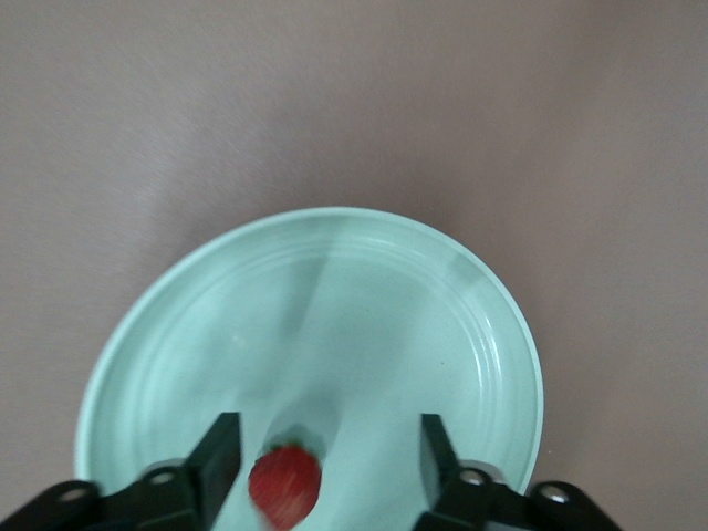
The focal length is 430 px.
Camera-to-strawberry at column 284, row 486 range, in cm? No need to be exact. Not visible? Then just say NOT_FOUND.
17

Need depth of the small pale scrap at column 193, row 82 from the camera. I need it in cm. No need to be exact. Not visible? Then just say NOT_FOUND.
NOT_FOUND

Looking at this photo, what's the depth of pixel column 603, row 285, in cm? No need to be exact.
23

